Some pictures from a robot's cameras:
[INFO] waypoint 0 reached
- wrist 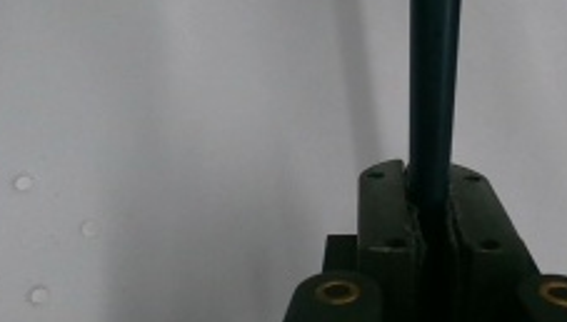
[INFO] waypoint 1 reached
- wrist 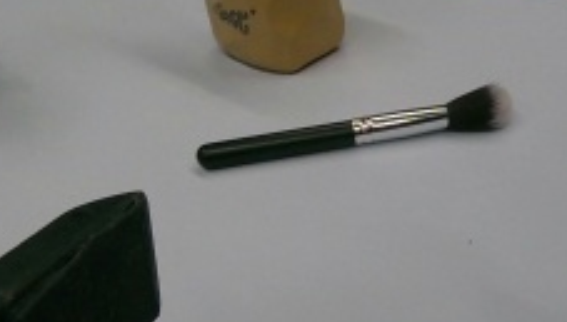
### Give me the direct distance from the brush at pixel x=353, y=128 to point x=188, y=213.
8.3 centimetres

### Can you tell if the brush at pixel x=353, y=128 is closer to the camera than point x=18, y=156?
yes

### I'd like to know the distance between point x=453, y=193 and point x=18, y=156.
21.6 centimetres

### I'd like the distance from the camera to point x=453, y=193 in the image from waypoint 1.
22.6 centimetres

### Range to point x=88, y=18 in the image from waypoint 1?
43.2 centimetres

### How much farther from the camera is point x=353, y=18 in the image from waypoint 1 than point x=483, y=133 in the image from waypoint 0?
22.4 centimetres

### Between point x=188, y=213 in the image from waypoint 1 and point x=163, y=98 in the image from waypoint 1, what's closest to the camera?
point x=188, y=213 in the image from waypoint 1

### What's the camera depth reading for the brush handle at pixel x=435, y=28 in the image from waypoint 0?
6.7 centimetres

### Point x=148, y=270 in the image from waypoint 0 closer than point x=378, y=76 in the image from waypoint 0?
yes

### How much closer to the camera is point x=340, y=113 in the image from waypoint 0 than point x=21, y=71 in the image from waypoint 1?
22.8 centimetres

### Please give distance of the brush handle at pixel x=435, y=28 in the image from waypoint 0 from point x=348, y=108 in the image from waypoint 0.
8.0 centimetres

